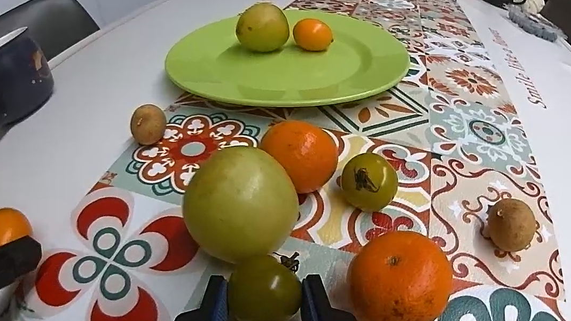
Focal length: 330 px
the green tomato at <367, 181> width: 3 cm
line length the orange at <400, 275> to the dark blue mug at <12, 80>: 36 cm
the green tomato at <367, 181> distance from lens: 15 cm
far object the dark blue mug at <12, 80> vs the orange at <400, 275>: the dark blue mug
